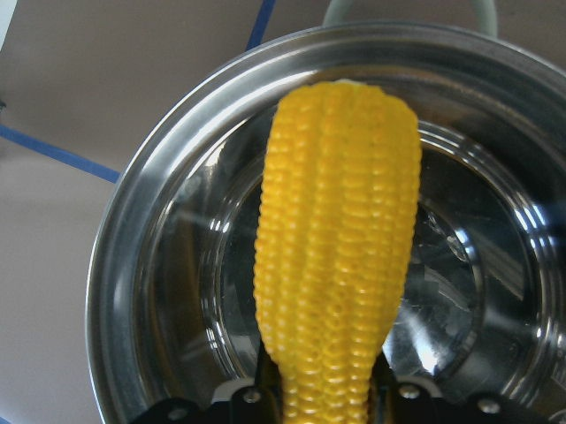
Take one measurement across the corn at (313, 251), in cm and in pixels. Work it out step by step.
Physical size ≈ 5.2 cm
Endpoints: (255, 245), (408, 262)
Apparent size = sqrt((408 - 255)^2 + (262 - 245)^2) = 154 px
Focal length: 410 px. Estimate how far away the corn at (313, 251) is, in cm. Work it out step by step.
Distance = focal length * physical size / apparent size = 410 * 5.2 / 154 = 13.8 cm
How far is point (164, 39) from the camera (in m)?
0.332
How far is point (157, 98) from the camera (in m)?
0.332
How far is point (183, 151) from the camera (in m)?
0.194
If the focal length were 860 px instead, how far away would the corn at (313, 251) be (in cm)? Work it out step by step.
Distance = focal length * physical size / apparent size = 860 * 5.2 / 154 = 29.0 cm
